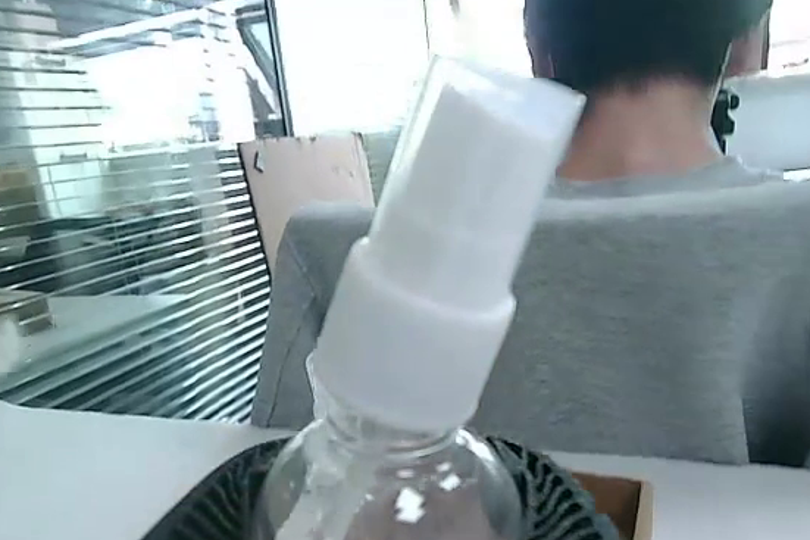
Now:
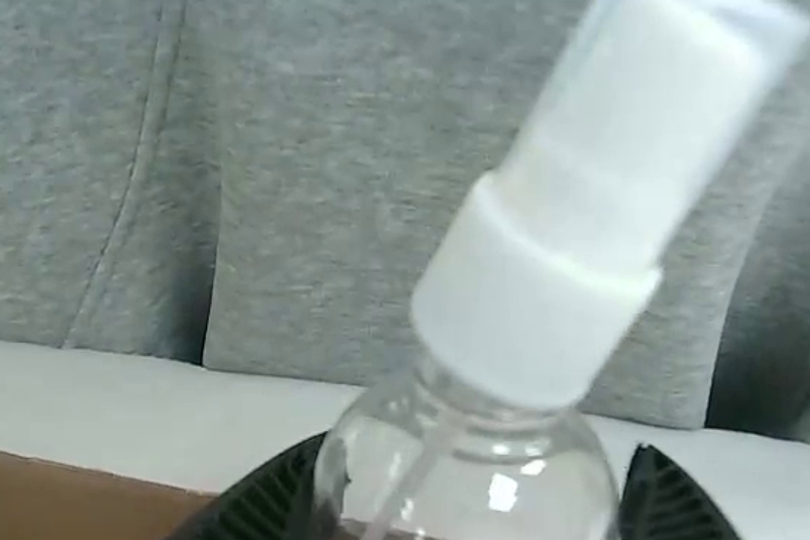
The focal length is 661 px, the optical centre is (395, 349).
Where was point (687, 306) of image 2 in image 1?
[721, 389]
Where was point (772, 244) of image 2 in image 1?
[769, 357]
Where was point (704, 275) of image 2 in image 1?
[726, 373]
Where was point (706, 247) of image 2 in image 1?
[723, 359]
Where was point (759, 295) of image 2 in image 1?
[771, 384]
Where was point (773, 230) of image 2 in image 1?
[767, 350]
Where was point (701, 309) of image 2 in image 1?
[730, 390]
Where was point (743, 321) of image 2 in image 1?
[767, 400]
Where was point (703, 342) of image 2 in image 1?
[736, 407]
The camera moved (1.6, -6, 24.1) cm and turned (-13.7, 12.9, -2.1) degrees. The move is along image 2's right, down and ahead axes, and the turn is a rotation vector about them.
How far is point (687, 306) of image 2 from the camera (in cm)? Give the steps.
Match in image 1: (721, 389)
Lens distortion: small
Without the rotation = (721, 389) rotated by (13.7, -12.9, 2.1) degrees = (555, 241)
Disparity in x = 555 − 687 = -132 px
Pixels from centre = 555 − 395 = 160 px
Depth = (focal length × move right − pixels from centre × move ahead) ÷ disparity = (661 × 1.6 − 160 × 24.1) ÷ (-132) = (1057.6 − 3856) ÷ (-132) = -2798.4 ÷ (-132) = 21.2 cm
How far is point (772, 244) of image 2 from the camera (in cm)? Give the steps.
Match in image 1: (769, 357)
Lens distortion: small
Without the rotation = (769, 357) rotated by (13.7, -12.9, 2.1) degrees = (600, 213)
Disparity in x = 600 − 772 = -172 px
Pixels from centre = 600 − 395 = 205 px
Depth = (focal length × move right − pixels from centre × move ahead) ÷ disparity = (661 × 1.6 − 205 × 24.1) ÷ (-172) = (1057.6 − 4940.5) ÷ (-172) = -3882.9 ÷ (-172) = 22.6 cm
